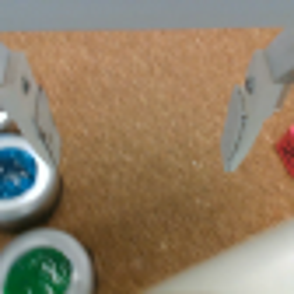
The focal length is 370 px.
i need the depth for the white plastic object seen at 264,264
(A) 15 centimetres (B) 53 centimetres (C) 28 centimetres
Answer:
C
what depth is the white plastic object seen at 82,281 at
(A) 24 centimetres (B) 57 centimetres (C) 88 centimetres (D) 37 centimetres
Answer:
A
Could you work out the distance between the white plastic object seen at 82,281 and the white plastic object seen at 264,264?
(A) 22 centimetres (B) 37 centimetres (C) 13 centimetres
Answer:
C
